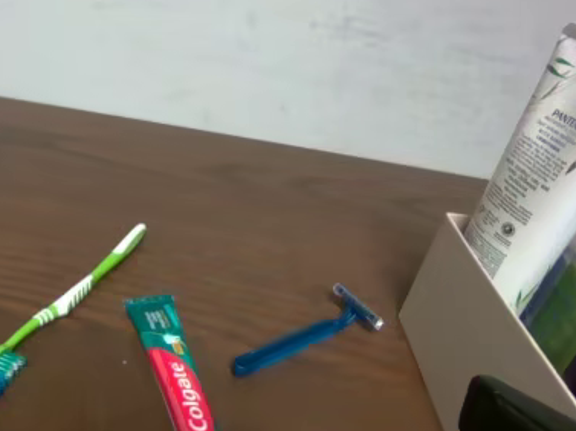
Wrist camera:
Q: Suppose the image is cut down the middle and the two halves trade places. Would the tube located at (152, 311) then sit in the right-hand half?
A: yes
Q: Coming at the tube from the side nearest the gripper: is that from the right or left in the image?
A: right
